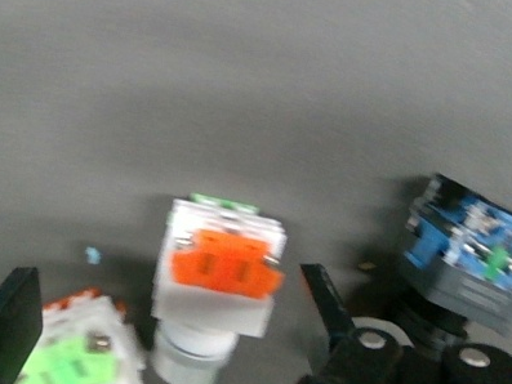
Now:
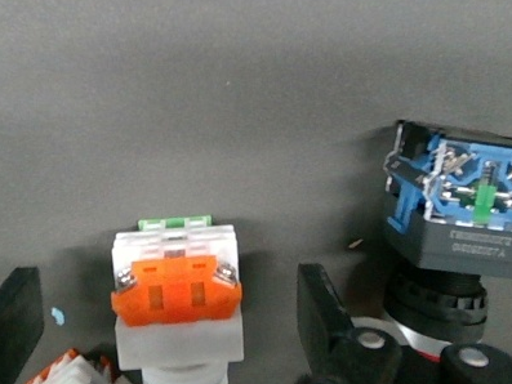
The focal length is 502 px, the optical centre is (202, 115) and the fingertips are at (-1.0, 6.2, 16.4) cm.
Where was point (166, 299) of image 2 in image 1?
[215, 268]
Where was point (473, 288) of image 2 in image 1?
[459, 329]
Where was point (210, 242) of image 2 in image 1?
[262, 231]
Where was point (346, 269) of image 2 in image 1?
[352, 284]
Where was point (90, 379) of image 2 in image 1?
[111, 318]
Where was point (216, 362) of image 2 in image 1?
[232, 332]
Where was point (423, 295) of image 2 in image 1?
[419, 323]
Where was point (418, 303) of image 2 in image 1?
[414, 329]
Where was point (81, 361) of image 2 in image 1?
[107, 301]
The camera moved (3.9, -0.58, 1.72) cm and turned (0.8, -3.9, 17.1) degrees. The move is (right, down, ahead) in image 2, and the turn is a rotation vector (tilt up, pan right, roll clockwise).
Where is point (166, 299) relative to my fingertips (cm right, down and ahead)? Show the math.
In image 1: (215, 268)
Lens distortion: small
With the camera's turn undone = (215, 268) rotated by (-0.8, 3.9, -17.1) degrees = (295, 261)
Parallax in x = 295 - 166 = 129 px
Pixels from centre = 295 - 202 = 93 px
Depth = (focal length × move right - pixels from centre × move ahead) / parallax = (502 × 3.9 - 93 × 1.72) / 129 = (1957.8 - 159.96) / 129 = 1797.84 / 129 = 13.9 cm
Right of the camera = (x - centre x) × depth / focal length = (166 - 202) × 13.9 / 502 = -1.0 cm
Down from the camera = (y - centre y) × depth / focal length = (299 - 115) × 13.9 / 502 = 5.1 cm
From the fingertips = (right, down, depth) - fingertips = (-1.0, 5.1, 13.9) - (-1.0, 6.2, 16.4) = (0.0, -1.1, -2.5) cm
Would closing now pinch that exact spot? maybe
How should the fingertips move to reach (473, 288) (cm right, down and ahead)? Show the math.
In image 1: (459, 329)
Lens distortion: small
With the camera's turn undone = (459, 329) rotated by (-0.8, 3.9, -17.1) degrees = (561, 252)
Parallax in x = 561 - 473 = 88 px
Pixels from centre = 561 - 202 = 359 px
Depth = (focal length × move right - pixels from centre × move ahead) / parallax = (502 × 3.9 - 359 × 1.72) / 88 = (1957.8 - 617.48) / 88 = 1340.32 / 88 = 15.2 cm
Right of the camera = (x - centre x) × depth / focal length = (473 - 202) × 15.2 / 502 = 8.2 cm
Down from the camera = (y - centre y) × depth / focal length = (288 - 115) × 15.2 / 502 = 5.2 cm
From the fingertips = (right, down, depth) - fingertips = (8.2, 5.2, 15.2) - (-1.0, 6.2, 16.4) = (9.2, -1.0, -1.2) cm
Would closing now pinch that exact spot? no
